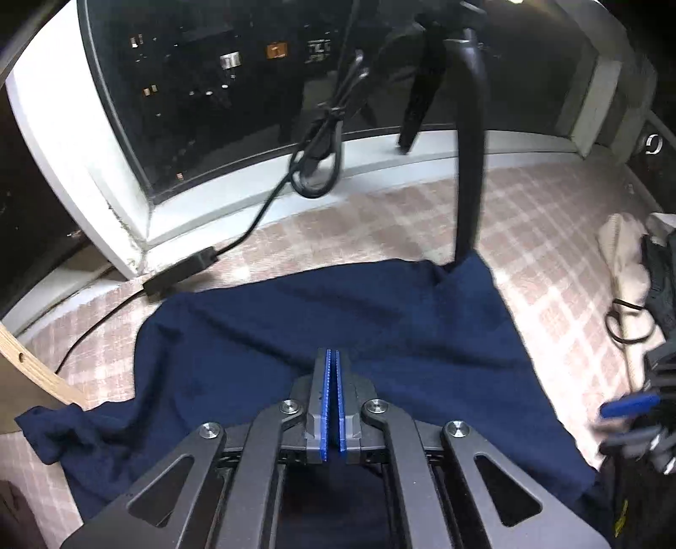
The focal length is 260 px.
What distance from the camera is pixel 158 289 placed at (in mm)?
176

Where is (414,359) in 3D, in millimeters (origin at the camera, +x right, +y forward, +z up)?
(45, 142, -43)

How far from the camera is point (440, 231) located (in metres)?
0.219

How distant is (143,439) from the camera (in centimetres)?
11.0

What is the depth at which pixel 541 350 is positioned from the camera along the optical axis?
15.7 centimetres

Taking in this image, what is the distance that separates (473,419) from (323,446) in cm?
10.3

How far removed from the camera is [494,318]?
146 millimetres

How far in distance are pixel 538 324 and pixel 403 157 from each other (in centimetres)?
21.9

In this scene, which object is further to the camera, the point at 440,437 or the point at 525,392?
the point at 525,392

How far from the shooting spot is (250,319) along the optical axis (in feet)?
0.512

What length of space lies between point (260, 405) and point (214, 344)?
0.160 feet

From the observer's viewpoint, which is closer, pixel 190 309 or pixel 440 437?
pixel 440 437

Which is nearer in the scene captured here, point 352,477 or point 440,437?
point 440,437

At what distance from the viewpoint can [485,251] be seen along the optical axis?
8.15 inches

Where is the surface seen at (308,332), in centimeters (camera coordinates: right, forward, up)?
(-1.6, 15.3, -2.9)

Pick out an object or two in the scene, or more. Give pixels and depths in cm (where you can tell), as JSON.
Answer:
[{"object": "cream cloth", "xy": [621, 253]}, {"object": "navy garment", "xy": [262, 330], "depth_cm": 15.2}, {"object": "black tripod leg", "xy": [471, 168]}, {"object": "dark window", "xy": [211, 85]}, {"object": "pink checked bedcover", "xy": [549, 236], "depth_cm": 22.0}, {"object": "black cable", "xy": [270, 200]}]

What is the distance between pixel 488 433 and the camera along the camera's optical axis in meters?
0.112

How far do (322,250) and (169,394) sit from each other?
153mm
